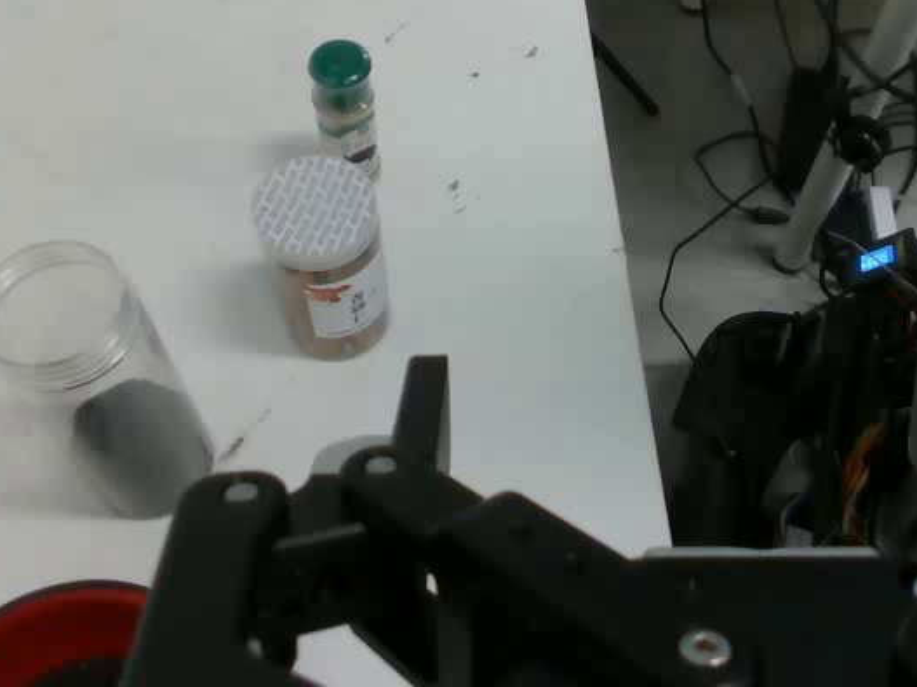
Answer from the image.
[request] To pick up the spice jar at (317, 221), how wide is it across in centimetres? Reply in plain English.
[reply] Close to 5.2 centimetres.
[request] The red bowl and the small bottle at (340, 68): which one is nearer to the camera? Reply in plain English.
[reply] The red bowl is closest.
